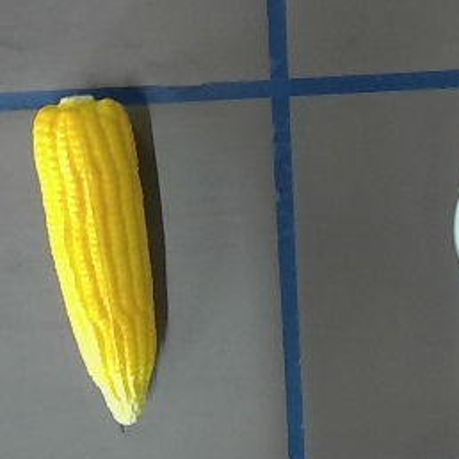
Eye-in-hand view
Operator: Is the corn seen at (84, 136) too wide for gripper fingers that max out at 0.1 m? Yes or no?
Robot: No.
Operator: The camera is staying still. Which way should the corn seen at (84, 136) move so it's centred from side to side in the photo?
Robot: right
